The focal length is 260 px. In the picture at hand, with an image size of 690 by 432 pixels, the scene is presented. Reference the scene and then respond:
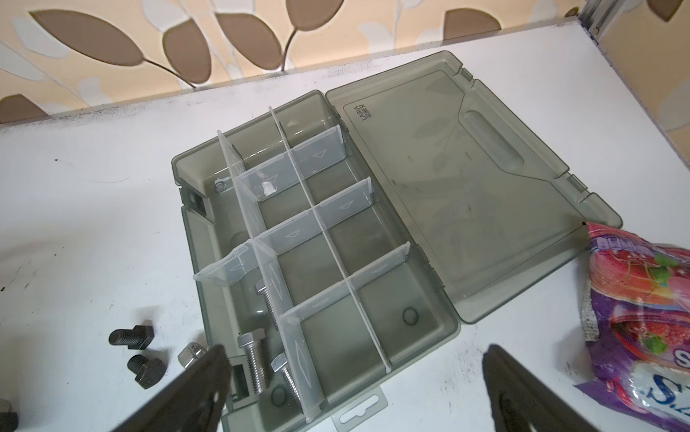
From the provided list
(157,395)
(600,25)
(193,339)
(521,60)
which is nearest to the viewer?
(157,395)

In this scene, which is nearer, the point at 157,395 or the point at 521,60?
the point at 157,395

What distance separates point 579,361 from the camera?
0.716 feet

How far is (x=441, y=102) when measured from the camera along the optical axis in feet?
1.14

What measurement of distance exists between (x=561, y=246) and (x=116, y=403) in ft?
1.55

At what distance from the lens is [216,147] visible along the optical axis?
1.068 feet

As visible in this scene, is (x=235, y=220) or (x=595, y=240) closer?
(x=595, y=240)

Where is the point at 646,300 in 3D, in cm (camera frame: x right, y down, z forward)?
(24.1, 6.3, 19.4)

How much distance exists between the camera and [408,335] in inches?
9.65

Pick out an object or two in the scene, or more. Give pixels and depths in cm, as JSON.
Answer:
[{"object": "translucent grey plastic organizer case", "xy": [456, 188], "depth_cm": 29.8}]

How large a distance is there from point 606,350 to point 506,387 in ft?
0.69

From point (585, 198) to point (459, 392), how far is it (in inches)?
9.07

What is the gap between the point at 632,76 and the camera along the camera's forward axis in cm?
37.0

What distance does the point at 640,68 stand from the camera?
35.9 centimetres

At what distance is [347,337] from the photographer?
0.830ft

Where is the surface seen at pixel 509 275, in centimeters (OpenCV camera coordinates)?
(16.7, 5.6, 25.3)

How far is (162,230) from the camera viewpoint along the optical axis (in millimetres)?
337

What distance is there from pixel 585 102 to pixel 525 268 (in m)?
0.24
